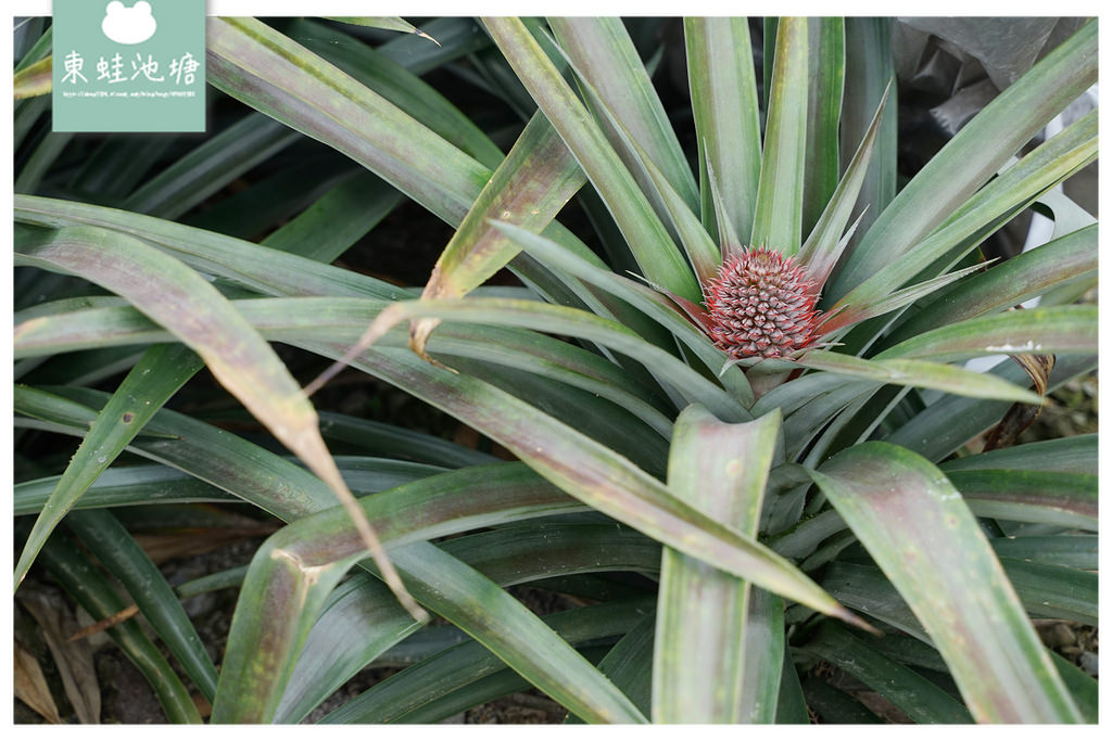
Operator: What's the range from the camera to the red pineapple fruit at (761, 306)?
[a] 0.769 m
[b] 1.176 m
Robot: a
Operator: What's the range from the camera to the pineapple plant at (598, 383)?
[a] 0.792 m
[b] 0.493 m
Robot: a
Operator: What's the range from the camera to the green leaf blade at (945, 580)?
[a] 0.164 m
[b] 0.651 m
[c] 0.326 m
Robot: b
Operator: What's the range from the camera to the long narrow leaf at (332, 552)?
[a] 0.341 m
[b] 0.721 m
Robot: b
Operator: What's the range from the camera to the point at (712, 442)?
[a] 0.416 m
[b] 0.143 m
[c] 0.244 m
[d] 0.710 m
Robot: d
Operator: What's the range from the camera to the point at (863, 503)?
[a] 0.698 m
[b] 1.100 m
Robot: a
